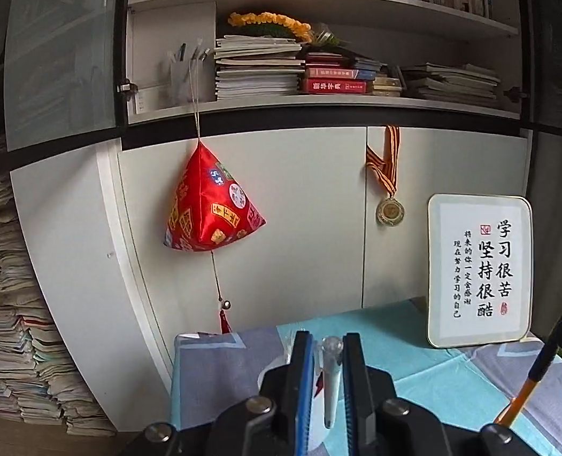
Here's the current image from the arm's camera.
Input: Does pixel (541, 330) or pixel (54, 262) sit farther from the camera?
(a) pixel (541, 330)
(b) pixel (54, 262)
Output: (a)
Input: Depth estimate for pixel (316, 173), please.
(a) 98 centimetres
(b) 67 centimetres
Output: (b)
Input: Calculate the distance from pixel (145, 322) to pixel (54, 262).
(a) 51 centimetres
(b) 200 centimetres
(c) 25 centimetres
(d) 101 centimetres
Output: (c)
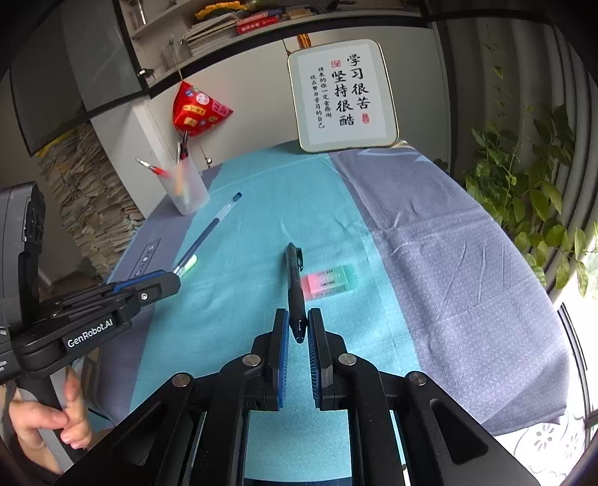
Input: Does pixel (265, 116) or pixel (312, 90) sit farther from the camera?
(a) pixel (265, 116)
(b) pixel (312, 90)
Output: (a)
Input: Depth estimate for pixel (129, 166), please.
(a) 67 centimetres
(b) 134 centimetres
(c) 267 centimetres
Output: (a)
Input: Calculate the distance from pixel (265, 116) to pixel (129, 166).
(a) 9 centimetres
(b) 17 centimetres
(c) 30 centimetres
(d) 55 centimetres
Output: (d)
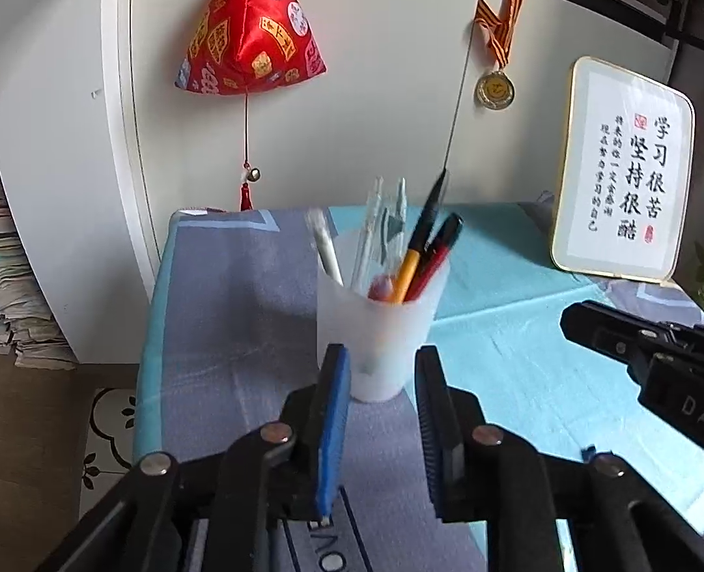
Input: Does pixel (372, 123) or pixel (307, 400) sit farther from the camera?
(a) pixel (307, 400)
(b) pixel (372, 123)
Output: (b)
Input: Depth estimate for pixel (359, 90), please.
(a) 91 centimetres
(b) 55 centimetres
Output: (b)
Input: Calculate the distance from pixel (359, 90) to pixel (372, 123).
(a) 3 centimetres
(b) 2 centimetres
(c) 6 centimetres
Output: (c)
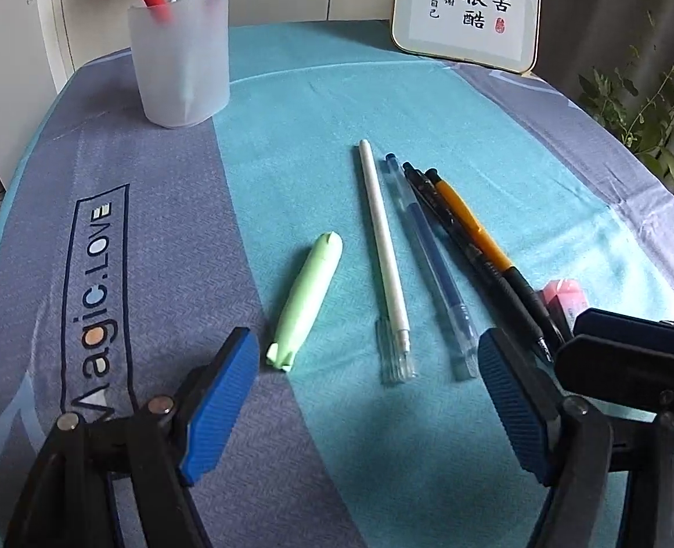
Input: Does pixel (634, 393) or pixel (602, 43) sit farther from the camera?
(a) pixel (602, 43)
(b) pixel (634, 393)
Output: (a)
Input: Depth estimate for pixel (389, 481), please.
(a) 3 centimetres
(b) 1 centimetre
(c) 11 centimetres
(d) 5 centimetres
Output: (c)
Input: Calculate the distance from pixel (471, 348) to pixel (389, 481).
(a) 4 centimetres
(b) 7 centimetres
(c) 11 centimetres
Output: (b)
